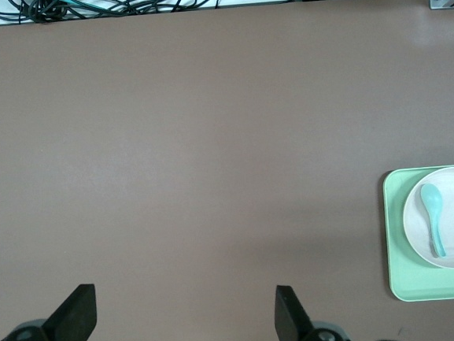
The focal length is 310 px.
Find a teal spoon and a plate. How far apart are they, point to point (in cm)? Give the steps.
Teal spoon: at (430, 194), depth ≈ 58.7 cm
Plate: at (416, 220), depth ≈ 59.5 cm
Gap across the image ≈ 5.6 cm
Depth gap = 59.5 - 58.7 = 0.8 cm
Straight-line distance = sqrt(gap across the image^2 + depth gap^2) = sqrt(5.6^2 + 0.8^2) = 5.7 cm
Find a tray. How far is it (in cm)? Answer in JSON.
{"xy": [416, 280], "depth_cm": 60.5}
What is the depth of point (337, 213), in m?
0.611
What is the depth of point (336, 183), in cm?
61.1
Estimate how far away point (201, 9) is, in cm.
61.9
